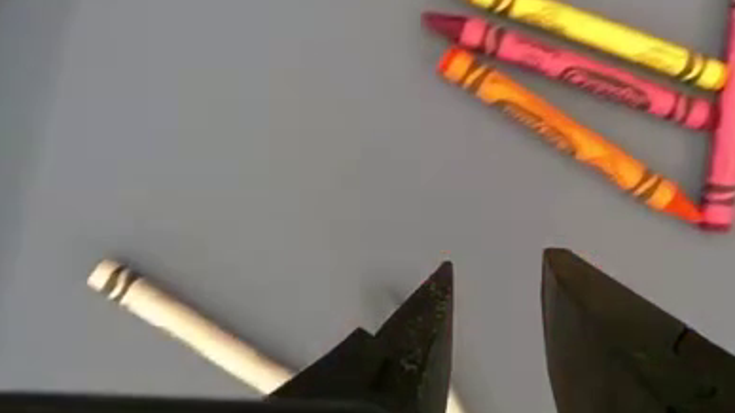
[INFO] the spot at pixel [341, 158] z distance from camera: 18 centimetres
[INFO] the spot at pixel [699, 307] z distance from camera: 18 centimetres
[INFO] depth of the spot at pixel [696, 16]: 18 centimetres
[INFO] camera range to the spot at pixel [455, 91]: 18 centimetres
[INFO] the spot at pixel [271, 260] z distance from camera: 19 centimetres
